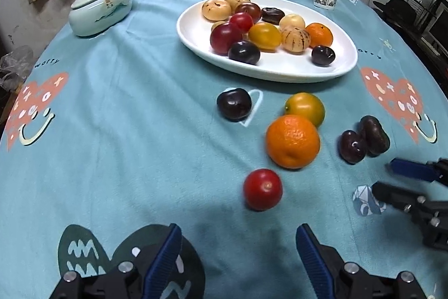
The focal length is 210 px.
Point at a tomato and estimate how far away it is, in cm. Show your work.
Location: (262, 189)
Endpoints: (258, 169), (266, 210)
Apparent size = √((266 - 258)² + (210 - 169)²) = 42 px
True size ≈ 3.1 cm
Distance from the camera = focal length × true size / apparent size = 210 × 3.1 / 42 = 15.5 cm
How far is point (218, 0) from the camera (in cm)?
24.0
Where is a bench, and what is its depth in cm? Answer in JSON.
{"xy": [103, 161], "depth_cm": 16.5}
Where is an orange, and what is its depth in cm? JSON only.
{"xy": [293, 141], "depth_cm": 15.1}
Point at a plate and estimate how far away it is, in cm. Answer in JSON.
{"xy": [299, 66], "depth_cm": 22.6}
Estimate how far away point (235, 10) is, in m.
0.24
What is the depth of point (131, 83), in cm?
20.3
